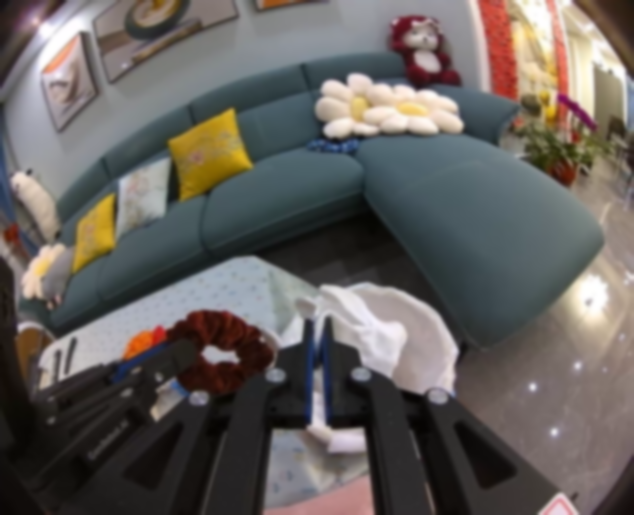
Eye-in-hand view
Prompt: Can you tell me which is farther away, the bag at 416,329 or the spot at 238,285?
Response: spot at 238,285

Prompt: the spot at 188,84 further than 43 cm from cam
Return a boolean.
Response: true

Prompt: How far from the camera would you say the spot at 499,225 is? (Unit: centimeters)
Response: 50.4

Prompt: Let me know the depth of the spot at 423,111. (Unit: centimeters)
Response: 101.1

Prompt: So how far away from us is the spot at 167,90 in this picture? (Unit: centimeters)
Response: 102.6

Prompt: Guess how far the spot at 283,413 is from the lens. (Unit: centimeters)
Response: 6.8

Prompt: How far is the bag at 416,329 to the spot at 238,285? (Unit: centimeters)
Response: 37.6

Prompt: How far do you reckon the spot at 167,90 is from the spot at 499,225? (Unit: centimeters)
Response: 181.3

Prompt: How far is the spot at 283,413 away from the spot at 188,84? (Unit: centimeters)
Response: 173.2

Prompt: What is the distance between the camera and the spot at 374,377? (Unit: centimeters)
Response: 7.8

